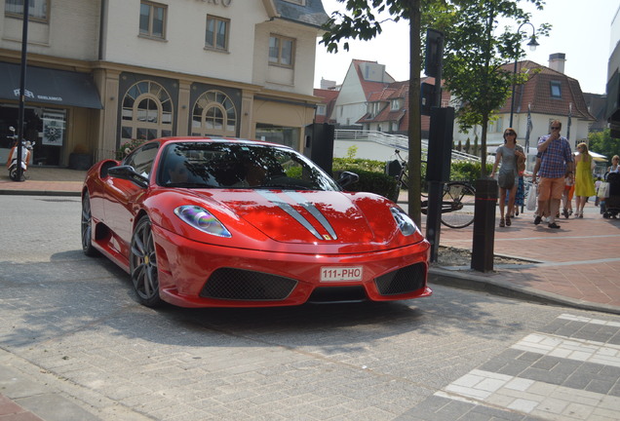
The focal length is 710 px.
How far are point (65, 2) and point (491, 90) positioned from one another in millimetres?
15994

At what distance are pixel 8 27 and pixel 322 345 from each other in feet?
79.6

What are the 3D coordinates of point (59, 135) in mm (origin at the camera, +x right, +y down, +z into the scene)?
(-9458, -2821, 26781)

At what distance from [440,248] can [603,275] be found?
2134 millimetres

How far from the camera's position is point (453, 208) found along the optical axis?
1228 cm

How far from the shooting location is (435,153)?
779 centimetres

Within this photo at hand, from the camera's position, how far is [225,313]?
5051 millimetres

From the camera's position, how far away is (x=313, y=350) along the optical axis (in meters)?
4.20

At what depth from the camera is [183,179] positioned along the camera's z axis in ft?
18.5

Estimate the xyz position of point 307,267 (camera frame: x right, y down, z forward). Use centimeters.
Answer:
(-2, 37, 454)

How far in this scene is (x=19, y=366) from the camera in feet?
11.9

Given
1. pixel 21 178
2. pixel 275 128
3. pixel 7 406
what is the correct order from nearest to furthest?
pixel 7 406, pixel 21 178, pixel 275 128

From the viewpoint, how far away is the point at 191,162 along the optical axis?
229 inches

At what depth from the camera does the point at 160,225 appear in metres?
4.93

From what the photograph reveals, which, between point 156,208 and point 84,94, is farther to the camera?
point 84,94

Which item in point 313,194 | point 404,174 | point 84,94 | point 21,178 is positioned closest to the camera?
point 313,194

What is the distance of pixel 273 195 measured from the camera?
5.41 meters

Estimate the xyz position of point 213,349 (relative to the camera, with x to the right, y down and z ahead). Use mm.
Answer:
(-564, 808, 4117)

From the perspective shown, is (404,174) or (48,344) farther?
(404,174)

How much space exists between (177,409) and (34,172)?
22.6 meters

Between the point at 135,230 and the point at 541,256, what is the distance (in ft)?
17.8

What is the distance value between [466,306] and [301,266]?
6.34ft

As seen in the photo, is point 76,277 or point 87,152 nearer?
point 76,277
